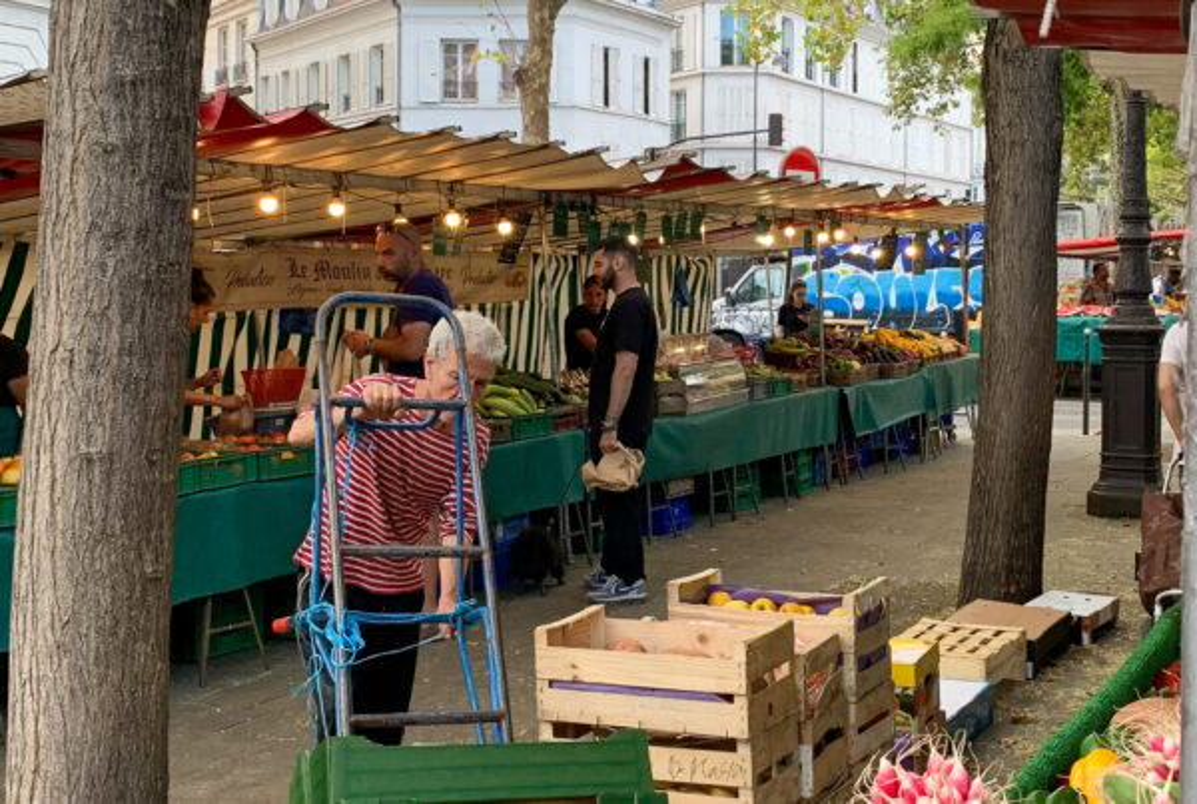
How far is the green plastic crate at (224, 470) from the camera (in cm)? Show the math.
Opposite edges: (181, 479), (257, 464)
True span ≈ 37.4 cm
Apparent span = √((257 - 181)² + (479 - 464)²) = 77 px
Focal length ≈ 1540 px
Distance = focal length · true span / apparent span = 1540 · 37.4 / 77 = 748.0 cm
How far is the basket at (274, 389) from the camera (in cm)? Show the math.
Opposite edges: (243, 380), (305, 378)
True span ≈ 37.4 cm
Apparent span = √((305 - 243)² + (380 - 378)²) = 62 px
Distance = focal length · true span / apparent span = 1540 · 37.4 / 62 = 929.0 cm
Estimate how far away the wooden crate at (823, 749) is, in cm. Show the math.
Opposite edges: (819, 705), (821, 799)
True span ≈ 30.0 cm
Apparent span = √((821 - 819)² + (799 - 705)²) = 94 px
Distance = focal length · true span / apparent span = 1540 · 30.0 / 94 = 491.5 cm
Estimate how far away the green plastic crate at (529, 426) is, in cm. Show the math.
Opposite edges: (511, 429), (553, 422)
True span ≈ 27.1 cm
Apparent span = √((553 - 511)² + (429 - 422)²) = 43 px
Distance = focal length · true span / apparent span = 1540 · 27.1 / 43 = 970.6 cm
